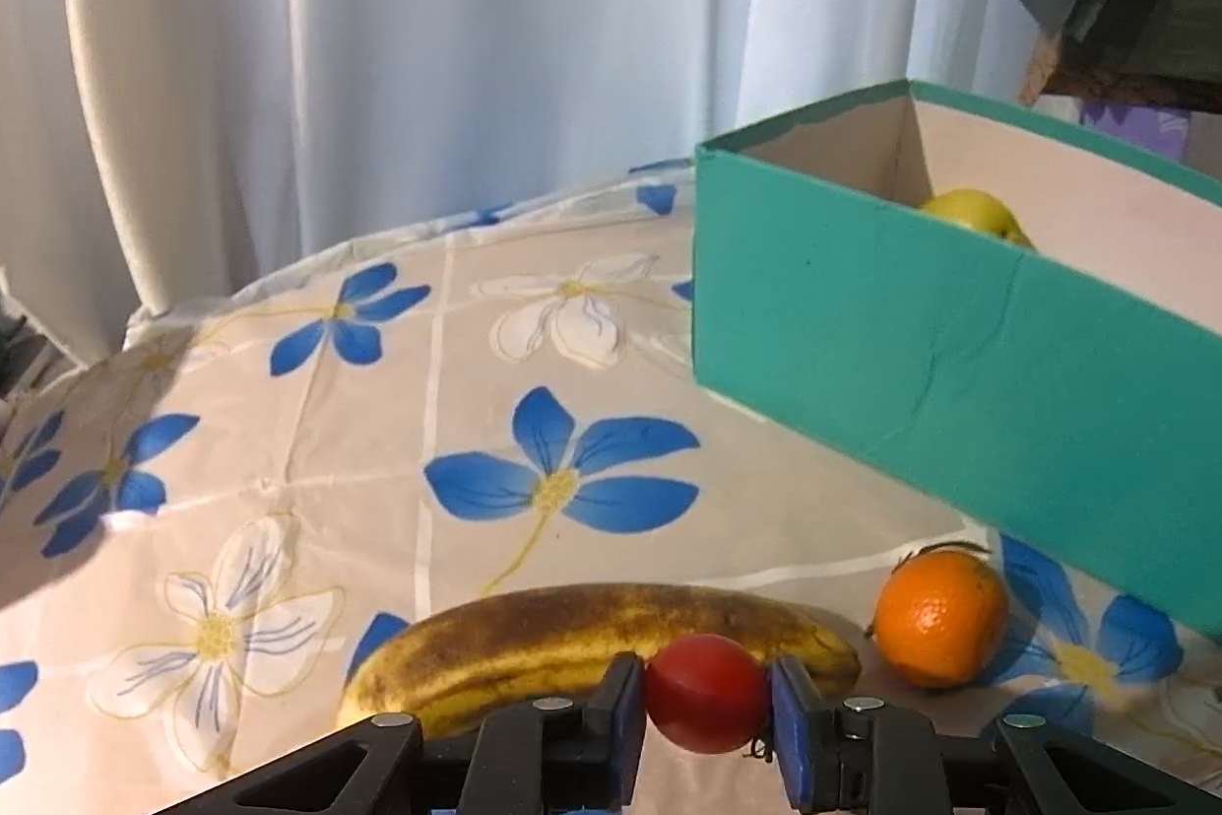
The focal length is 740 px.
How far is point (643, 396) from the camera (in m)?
0.32
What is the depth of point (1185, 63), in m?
0.34
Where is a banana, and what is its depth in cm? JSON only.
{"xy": [473, 659], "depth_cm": 19.6}
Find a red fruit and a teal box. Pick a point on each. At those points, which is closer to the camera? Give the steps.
Red fruit: at (708, 699), depth ≈ 13.9 cm
Teal box: at (1184, 392), depth ≈ 19.0 cm
Depths: 13.9 < 19.0
Closer: red fruit
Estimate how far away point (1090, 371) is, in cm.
20.8
